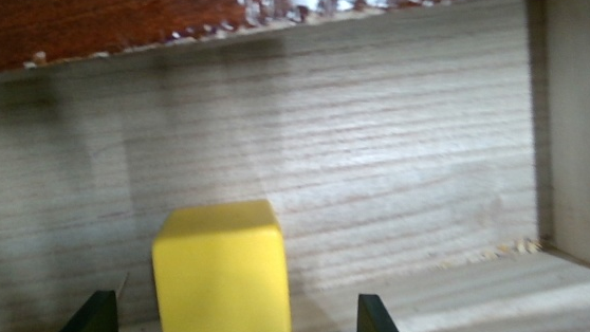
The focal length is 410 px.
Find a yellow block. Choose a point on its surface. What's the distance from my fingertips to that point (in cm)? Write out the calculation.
Where the fingertips would meet: at (241, 303), depth ≈ 16.4 cm
Yellow block: at (222, 278), depth ≈ 15.0 cm
Forward = object depth - fingertip depth = 15.0 - 16.4 = -1.4 cm
Right of the fingertips ≈ -0.6 cm
Down from the fingertips ≈ -1.4 cm
Total distance = sqrt(forward^2 + right^2 + down^2) = sqrt((-1.4)^2 + (-0.6)^2 + (-1.4)^2) = 2.1 cm
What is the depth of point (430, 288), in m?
0.20
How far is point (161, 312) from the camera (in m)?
0.15
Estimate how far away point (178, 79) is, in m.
0.19
